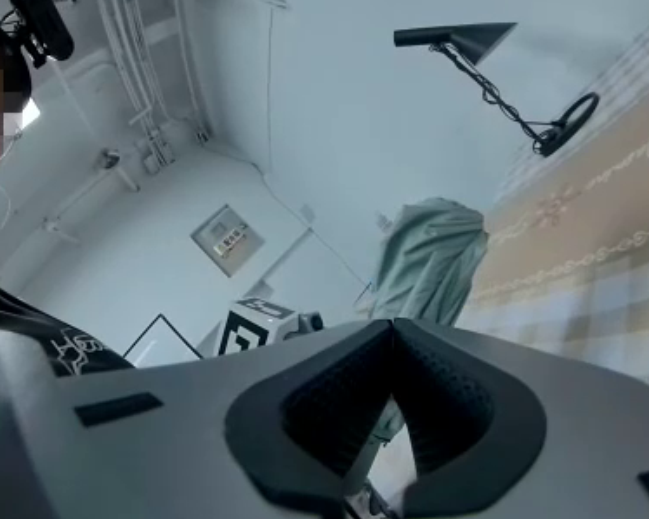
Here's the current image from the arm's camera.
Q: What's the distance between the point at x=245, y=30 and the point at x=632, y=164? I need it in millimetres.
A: 1956 millimetres
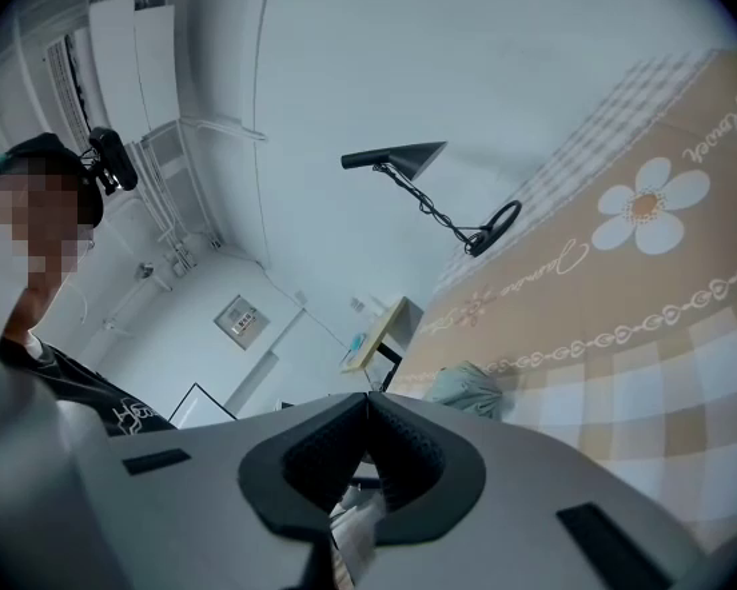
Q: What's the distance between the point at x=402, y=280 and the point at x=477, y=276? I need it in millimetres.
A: 880 millimetres
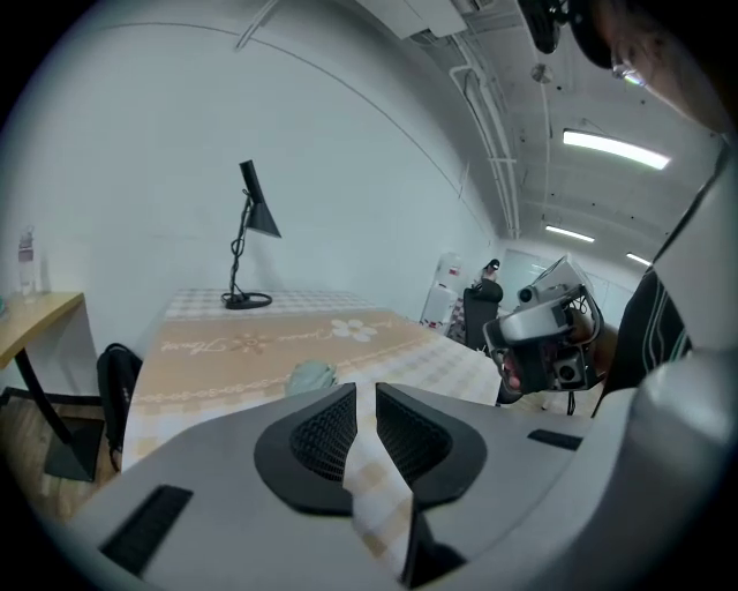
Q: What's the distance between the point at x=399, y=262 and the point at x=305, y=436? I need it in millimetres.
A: 1585 millimetres
